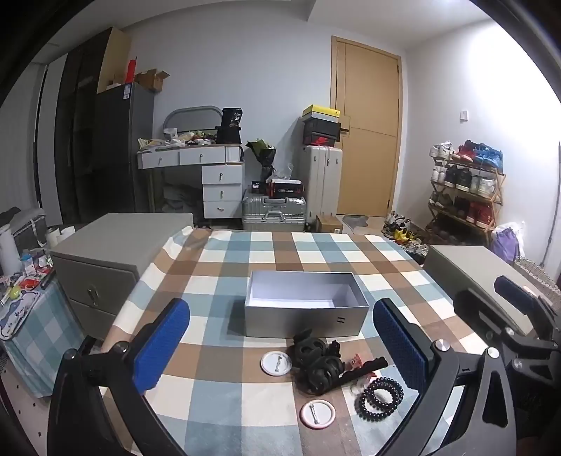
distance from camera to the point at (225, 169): 1.7 m.
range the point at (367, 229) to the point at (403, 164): 1.0 m.
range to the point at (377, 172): 2.3 m.
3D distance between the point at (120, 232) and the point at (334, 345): 0.6 m.
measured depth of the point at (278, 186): 1.5 m.
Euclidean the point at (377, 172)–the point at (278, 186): 1.4 m.
